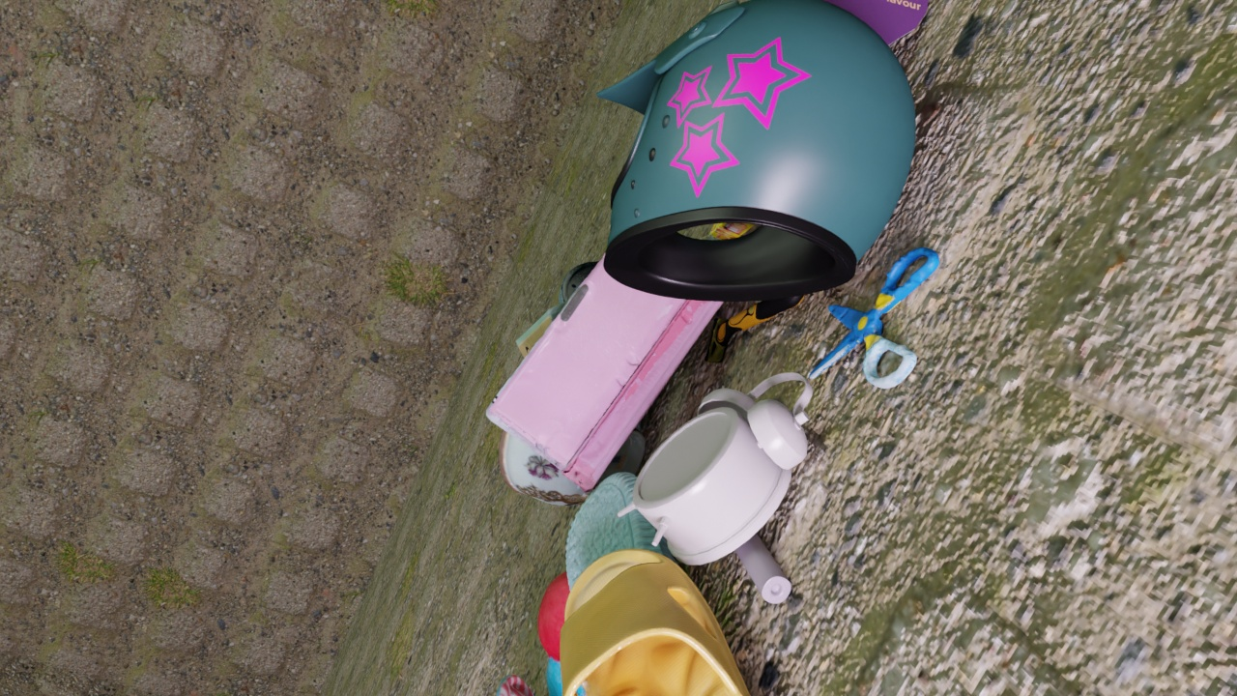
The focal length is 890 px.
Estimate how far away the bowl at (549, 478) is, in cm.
89.3
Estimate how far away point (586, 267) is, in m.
0.89
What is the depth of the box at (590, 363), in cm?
80.1
